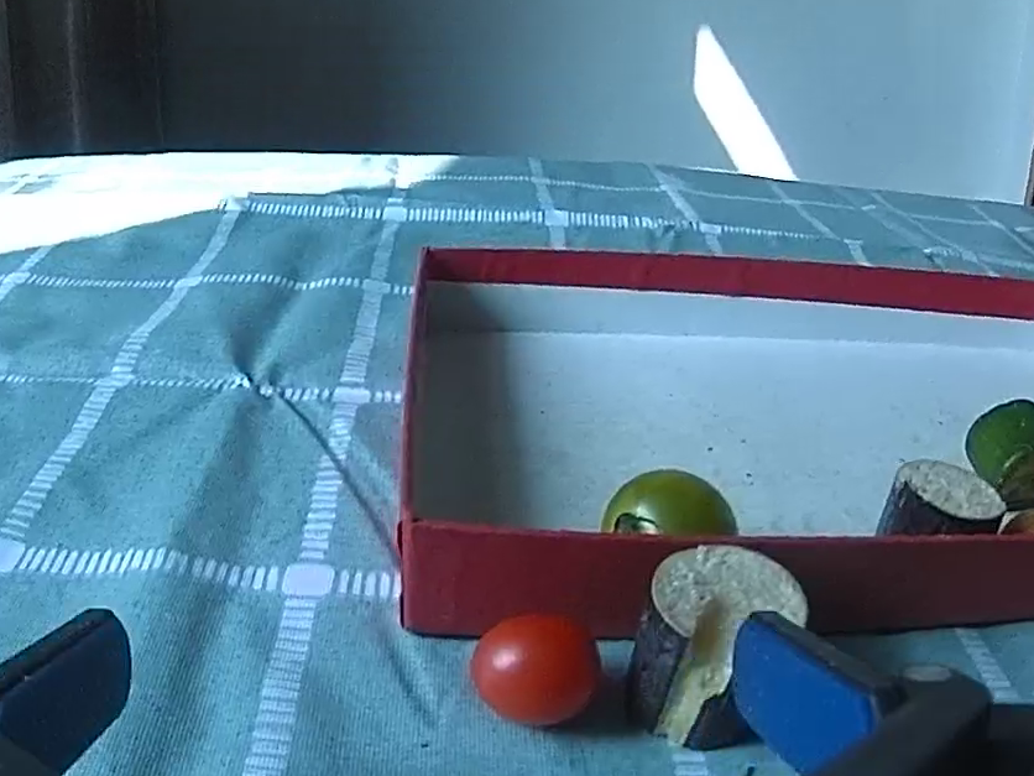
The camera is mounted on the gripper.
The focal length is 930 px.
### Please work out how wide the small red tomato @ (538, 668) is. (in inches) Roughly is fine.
~1 inch

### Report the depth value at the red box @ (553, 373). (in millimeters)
~333 millimeters

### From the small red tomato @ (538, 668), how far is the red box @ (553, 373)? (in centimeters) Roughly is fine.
~17 centimeters

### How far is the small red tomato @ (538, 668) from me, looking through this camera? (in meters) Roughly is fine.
~0.18 meters

